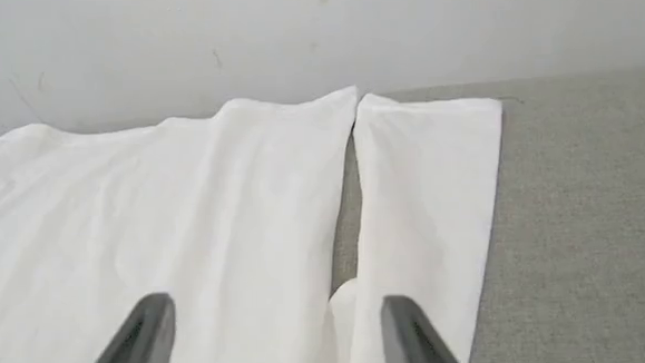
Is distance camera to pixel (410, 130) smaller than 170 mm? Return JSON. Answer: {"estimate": false}
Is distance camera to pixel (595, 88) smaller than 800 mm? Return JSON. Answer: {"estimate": true}
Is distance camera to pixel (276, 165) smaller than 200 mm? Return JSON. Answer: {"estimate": false}
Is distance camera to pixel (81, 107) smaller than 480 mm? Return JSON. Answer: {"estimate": false}
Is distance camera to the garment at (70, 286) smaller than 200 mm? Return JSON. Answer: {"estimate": false}
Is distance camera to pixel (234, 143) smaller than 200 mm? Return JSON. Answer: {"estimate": false}
